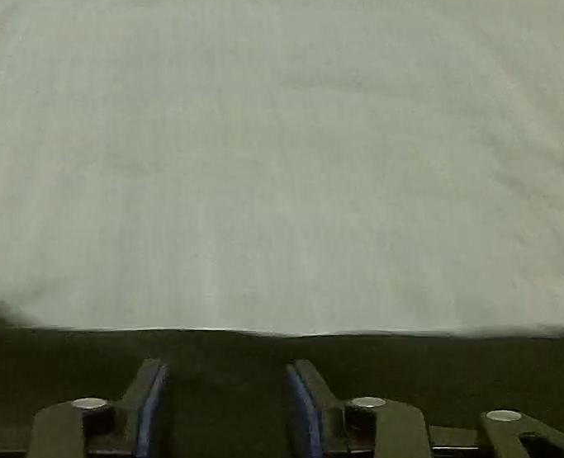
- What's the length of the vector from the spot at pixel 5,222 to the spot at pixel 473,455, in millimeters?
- 221 mm.
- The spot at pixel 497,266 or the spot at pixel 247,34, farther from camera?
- The spot at pixel 247,34.
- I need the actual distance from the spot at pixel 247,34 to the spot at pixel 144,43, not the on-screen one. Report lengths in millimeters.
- 76 mm.
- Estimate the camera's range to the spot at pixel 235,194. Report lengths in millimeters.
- 280 mm.
